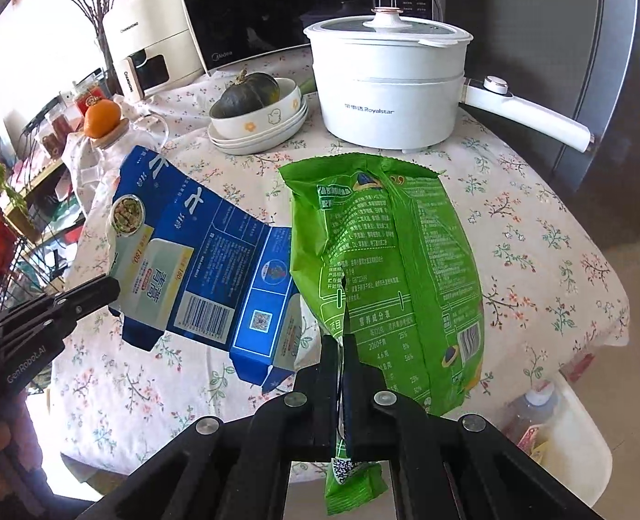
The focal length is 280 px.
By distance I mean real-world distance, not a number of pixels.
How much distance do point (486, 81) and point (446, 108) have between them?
0.252ft

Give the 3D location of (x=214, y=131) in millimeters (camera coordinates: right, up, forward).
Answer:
(-180, 218, 422)

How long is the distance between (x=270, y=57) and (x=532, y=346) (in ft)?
2.072

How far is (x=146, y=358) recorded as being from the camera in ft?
0.843

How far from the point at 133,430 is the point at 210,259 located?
208mm

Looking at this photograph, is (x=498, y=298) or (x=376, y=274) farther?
(x=498, y=298)

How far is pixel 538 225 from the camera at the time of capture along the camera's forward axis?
0.272 m

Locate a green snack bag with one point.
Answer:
(397, 260)

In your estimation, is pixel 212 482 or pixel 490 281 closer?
pixel 212 482

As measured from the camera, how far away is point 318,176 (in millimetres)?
151

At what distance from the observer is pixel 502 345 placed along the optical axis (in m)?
0.207

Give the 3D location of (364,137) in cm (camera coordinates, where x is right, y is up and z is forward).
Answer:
(6.0, 17.1, 36.3)

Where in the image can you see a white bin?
(563, 435)

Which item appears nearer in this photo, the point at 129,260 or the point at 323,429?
the point at 323,429

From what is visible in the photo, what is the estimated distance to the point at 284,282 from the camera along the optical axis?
229 millimetres

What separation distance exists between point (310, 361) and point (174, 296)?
12.5 centimetres

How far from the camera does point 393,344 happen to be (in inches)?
5.00

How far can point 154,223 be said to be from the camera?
0.192m

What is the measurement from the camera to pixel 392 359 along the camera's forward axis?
125 millimetres
